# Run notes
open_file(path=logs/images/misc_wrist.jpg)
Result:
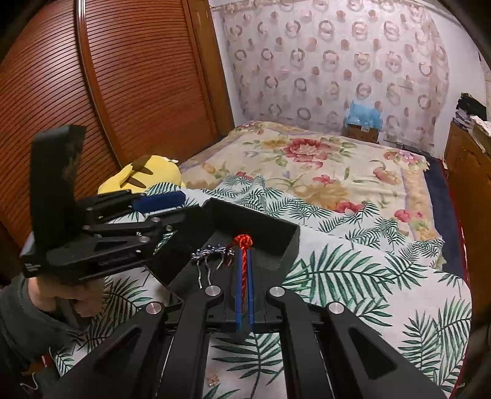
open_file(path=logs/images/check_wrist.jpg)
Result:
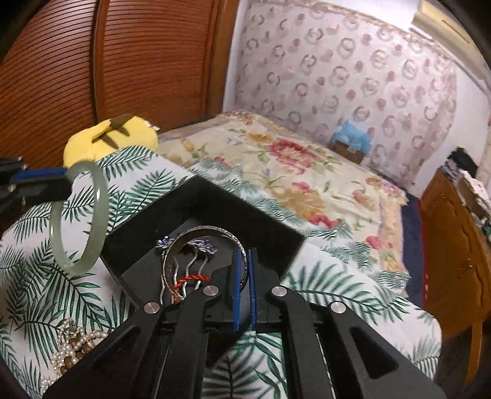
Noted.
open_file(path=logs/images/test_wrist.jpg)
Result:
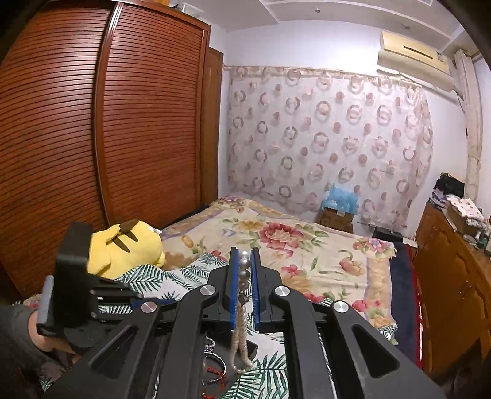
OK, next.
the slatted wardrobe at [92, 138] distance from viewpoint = 62.1 cm
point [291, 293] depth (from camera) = 7.6 cm
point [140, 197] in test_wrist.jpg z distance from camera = 94.8 cm
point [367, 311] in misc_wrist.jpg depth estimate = 15.1 cm
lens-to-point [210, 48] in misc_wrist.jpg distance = 143.9 cm
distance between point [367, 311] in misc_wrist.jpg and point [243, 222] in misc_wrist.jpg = 18.6 cm
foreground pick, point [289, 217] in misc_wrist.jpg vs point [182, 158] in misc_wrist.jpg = Point [289, 217] in misc_wrist.jpg
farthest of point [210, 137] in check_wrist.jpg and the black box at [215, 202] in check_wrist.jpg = Point [210, 137] in check_wrist.jpg
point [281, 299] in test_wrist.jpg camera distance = 7.2 cm
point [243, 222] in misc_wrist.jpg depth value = 23.6 cm
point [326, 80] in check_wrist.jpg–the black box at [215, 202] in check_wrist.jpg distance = 186.6 cm
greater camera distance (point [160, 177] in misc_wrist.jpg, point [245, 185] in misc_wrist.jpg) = Point [245, 185] in misc_wrist.jpg
